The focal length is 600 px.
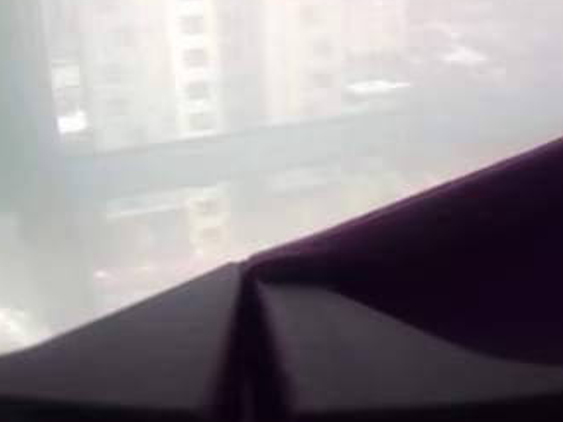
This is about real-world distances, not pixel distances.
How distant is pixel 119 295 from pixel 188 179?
0.228 m

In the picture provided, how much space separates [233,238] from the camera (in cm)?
95.3

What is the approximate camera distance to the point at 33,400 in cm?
3.9

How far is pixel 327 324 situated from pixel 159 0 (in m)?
0.767

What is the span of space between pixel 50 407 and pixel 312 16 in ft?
2.777

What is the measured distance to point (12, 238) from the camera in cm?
83.5

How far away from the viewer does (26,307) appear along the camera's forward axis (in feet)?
2.920

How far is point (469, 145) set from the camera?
101.4cm

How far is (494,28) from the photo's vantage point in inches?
36.50

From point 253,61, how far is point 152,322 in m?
0.799

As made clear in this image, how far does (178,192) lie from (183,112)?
12.5cm

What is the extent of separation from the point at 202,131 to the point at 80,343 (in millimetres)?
816

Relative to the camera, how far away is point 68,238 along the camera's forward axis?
866 millimetres

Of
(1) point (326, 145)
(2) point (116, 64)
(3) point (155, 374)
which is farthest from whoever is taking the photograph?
(1) point (326, 145)

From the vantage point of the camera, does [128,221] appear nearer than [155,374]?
No

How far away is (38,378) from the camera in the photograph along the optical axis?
0.046 metres

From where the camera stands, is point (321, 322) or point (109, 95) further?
point (109, 95)

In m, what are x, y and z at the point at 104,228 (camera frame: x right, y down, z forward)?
(-0.268, 0.030, 0.879)

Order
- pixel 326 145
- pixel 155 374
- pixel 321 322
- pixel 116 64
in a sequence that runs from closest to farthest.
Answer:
pixel 155 374
pixel 321 322
pixel 116 64
pixel 326 145

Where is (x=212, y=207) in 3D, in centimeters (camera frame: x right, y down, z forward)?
(-10.6, -0.5, 91.9)

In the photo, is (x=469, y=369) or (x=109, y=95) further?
(x=109, y=95)

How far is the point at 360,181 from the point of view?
979mm

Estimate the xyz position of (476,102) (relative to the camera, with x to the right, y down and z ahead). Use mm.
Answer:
(339, -180, 979)
